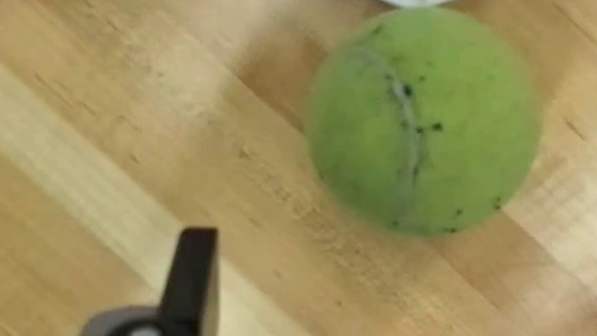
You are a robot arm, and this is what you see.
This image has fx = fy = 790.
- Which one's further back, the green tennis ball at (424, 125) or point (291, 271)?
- Point (291, 271).
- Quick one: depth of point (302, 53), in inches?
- 10.2 in.
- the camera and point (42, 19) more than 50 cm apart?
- No.
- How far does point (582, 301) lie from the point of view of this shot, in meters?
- 0.264 m.
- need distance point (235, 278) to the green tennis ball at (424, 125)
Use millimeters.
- 117 mm.
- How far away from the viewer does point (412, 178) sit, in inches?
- 7.7 in.
